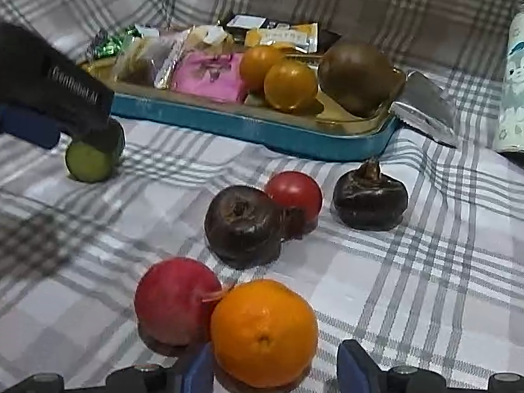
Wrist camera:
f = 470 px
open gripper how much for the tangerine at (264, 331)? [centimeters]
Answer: The tangerine at (264, 331): about 4.2 centimeters.
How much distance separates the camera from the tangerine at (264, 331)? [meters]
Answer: I'd estimate 0.165 meters.
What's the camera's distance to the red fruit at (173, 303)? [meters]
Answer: The depth is 0.181 meters.
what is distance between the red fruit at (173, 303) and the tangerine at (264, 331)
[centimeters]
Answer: Straight line: 4.1 centimeters.
